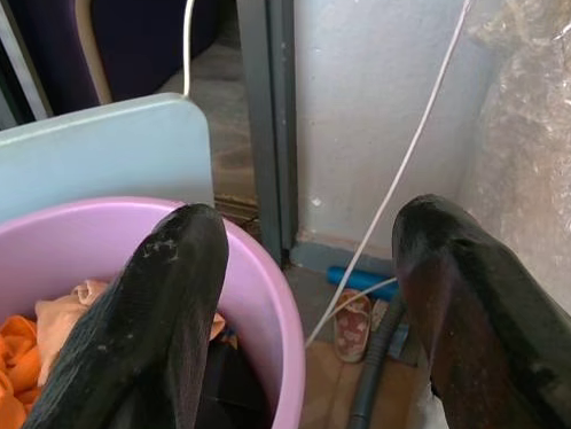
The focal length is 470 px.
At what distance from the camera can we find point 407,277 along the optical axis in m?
0.100

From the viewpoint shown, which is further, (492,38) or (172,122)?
(172,122)

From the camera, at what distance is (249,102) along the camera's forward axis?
33.29 inches

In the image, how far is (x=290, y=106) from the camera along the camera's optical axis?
33.56 inches

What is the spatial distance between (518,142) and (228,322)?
314 millimetres

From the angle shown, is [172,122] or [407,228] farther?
[172,122]

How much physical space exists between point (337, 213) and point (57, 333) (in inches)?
26.07

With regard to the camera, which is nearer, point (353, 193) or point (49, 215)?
point (49, 215)

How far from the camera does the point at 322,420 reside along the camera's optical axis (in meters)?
0.865

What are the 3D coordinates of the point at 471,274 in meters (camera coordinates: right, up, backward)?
(0.028, -0.009, -0.071)

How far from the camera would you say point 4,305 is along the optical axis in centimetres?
42.1

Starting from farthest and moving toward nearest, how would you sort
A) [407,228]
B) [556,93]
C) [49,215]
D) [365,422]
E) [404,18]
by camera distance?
[365,422] > [404,18] > [49,215] > [556,93] > [407,228]

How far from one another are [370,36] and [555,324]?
766mm

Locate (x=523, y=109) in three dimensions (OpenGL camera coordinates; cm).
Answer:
(10.9, 4.8, -21.2)

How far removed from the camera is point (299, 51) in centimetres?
81.0

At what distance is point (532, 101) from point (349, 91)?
63.9 cm

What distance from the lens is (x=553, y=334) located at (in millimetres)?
62

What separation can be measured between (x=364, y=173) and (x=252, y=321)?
0.549m

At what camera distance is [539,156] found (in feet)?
0.705

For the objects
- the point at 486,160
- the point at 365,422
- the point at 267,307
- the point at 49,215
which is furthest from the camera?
the point at 365,422

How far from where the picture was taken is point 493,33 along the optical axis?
21.1cm

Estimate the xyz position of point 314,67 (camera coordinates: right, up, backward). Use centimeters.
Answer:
(5.1, 26.3, -81.9)

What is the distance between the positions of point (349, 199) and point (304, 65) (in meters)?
0.277
